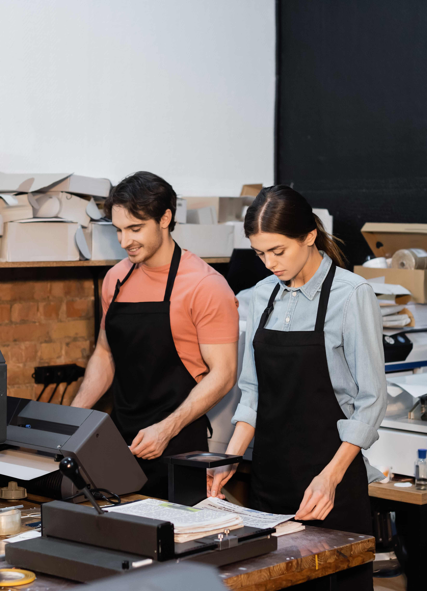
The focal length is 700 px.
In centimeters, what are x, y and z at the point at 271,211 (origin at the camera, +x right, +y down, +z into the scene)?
(15, -22, 179)

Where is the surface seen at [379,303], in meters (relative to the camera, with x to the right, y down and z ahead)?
(0.73, 0.04, 3.04)

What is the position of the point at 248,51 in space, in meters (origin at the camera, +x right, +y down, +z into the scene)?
(0.20, -1.38, 3.93)

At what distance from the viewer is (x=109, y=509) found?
1.43 m

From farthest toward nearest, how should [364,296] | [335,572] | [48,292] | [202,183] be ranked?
[202,183] > [48,292] > [364,296] > [335,572]

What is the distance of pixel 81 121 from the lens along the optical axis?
10.3 feet

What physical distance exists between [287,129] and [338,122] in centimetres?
34

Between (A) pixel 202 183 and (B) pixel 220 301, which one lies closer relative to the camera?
(B) pixel 220 301

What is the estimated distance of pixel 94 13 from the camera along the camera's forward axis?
315cm

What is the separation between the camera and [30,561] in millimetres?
1322

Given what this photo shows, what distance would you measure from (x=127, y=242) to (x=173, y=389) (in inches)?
20.1

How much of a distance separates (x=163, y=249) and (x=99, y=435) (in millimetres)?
785

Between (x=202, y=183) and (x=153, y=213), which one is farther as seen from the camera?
(x=202, y=183)

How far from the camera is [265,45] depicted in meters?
4.04

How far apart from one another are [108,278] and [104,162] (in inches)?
35.8

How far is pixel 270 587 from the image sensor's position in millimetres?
1315

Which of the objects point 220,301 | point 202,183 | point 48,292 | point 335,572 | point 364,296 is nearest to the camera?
point 335,572

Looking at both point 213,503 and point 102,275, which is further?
point 102,275

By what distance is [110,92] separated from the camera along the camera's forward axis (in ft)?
10.6

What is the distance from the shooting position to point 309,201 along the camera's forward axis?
4.06 m

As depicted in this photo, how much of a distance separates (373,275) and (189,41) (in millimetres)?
1534

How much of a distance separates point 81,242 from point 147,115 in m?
0.96

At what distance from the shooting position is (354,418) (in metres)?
1.72
